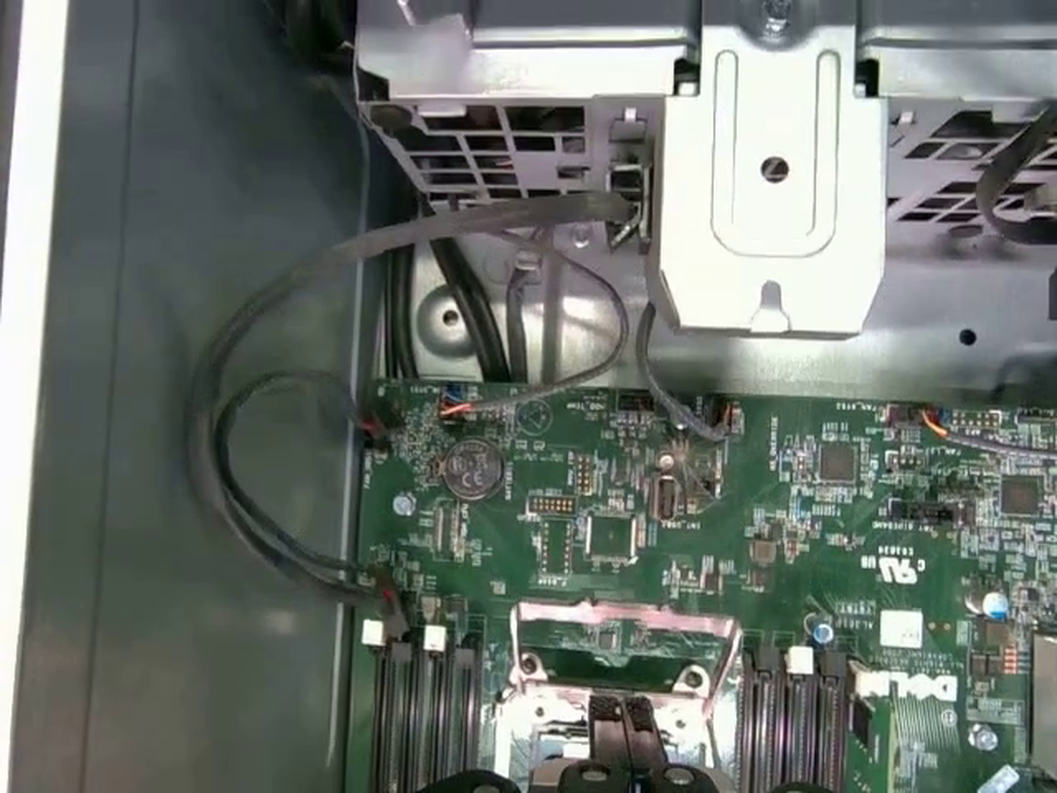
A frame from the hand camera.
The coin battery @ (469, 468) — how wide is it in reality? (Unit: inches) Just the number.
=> 0.9
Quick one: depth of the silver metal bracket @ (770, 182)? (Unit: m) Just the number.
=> 0.144
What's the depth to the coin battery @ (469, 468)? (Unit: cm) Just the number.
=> 22.3
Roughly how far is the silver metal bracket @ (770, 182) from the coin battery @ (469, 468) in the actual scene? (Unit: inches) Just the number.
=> 5.1
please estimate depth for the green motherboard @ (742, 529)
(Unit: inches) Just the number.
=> 8.7
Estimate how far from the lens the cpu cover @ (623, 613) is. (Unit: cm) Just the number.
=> 22.2
